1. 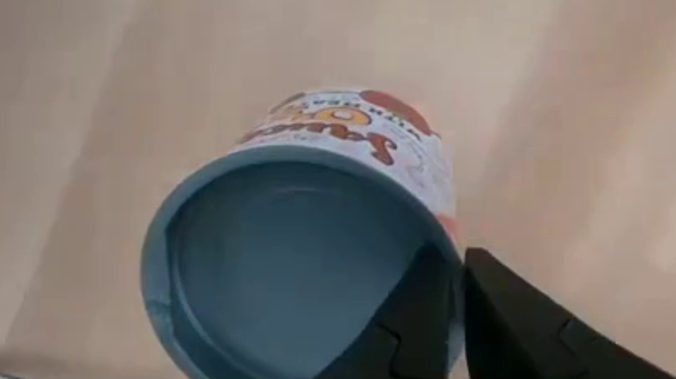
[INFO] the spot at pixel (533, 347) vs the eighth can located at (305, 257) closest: the spot at pixel (533, 347)
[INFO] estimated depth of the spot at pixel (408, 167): 0.108 m
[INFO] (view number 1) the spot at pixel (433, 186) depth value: 0.112 m
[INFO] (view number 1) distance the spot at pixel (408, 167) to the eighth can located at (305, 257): 0.029 m
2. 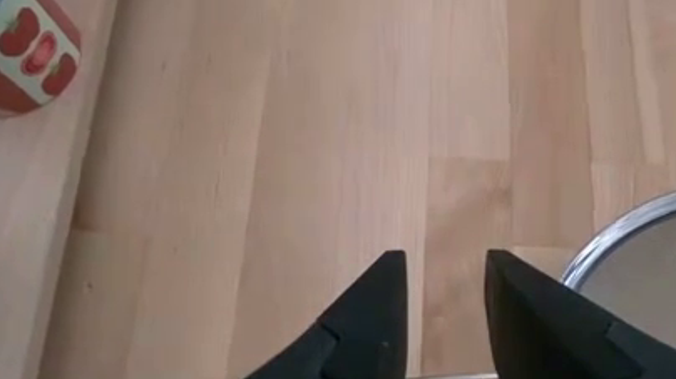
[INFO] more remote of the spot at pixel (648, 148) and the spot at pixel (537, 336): the spot at pixel (648, 148)
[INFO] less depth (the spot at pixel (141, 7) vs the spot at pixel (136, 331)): the spot at pixel (136, 331)
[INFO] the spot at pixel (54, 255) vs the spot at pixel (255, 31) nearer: the spot at pixel (54, 255)
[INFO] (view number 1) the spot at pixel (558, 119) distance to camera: 0.214 m
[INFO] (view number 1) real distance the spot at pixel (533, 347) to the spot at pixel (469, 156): 0.159 m
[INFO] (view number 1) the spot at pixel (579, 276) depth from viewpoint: 0.225 m
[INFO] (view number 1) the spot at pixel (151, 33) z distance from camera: 0.206 m
